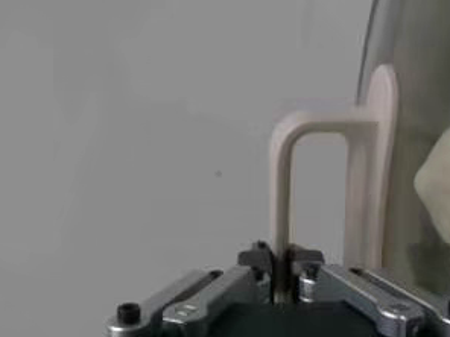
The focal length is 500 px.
the spot at 342,76 distance from lens: 18.8 in
the spot at 295,107 range from camera: 19.3 in
the spot at 67,103 distance from lens: 19.7 in
the spot at 105,32 range from camera: 18.8 in
the spot at 82,303 depth estimate: 22.0 in
